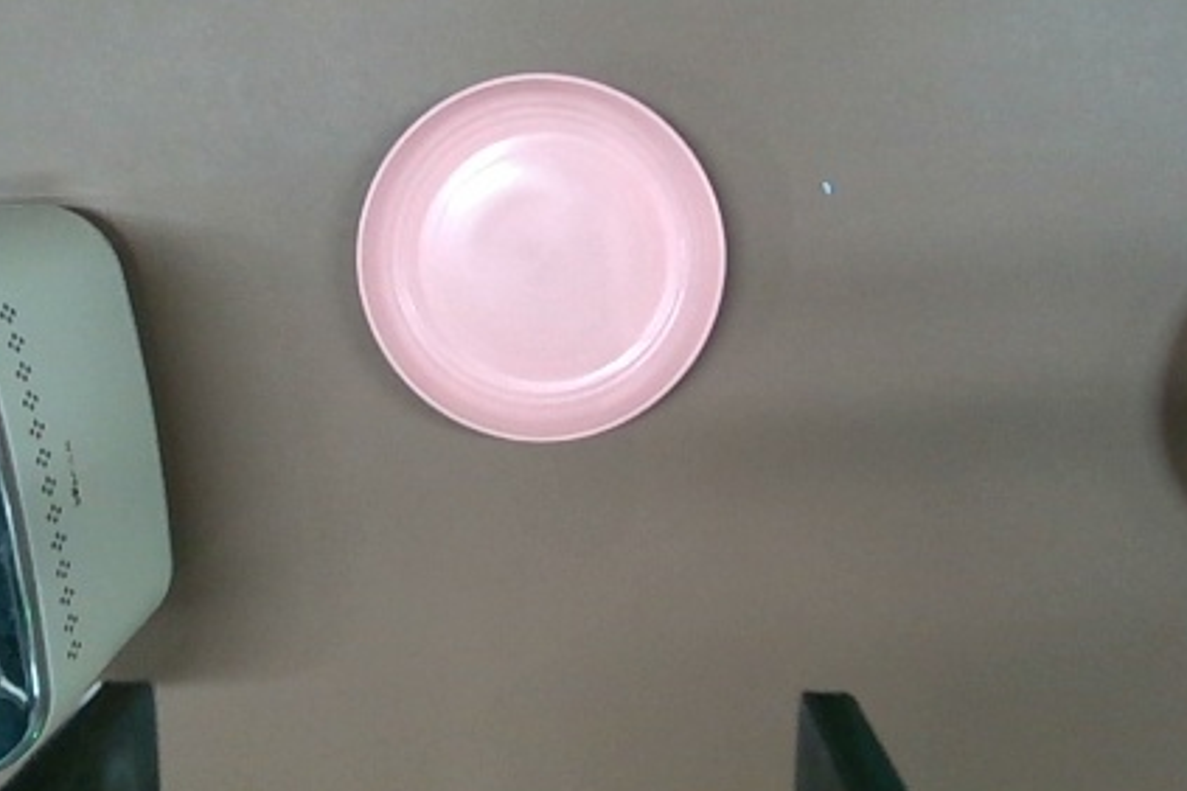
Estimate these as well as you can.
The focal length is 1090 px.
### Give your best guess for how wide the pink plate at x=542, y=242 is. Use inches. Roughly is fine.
About 8 in.

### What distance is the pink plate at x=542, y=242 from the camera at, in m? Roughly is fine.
About 0.61 m.

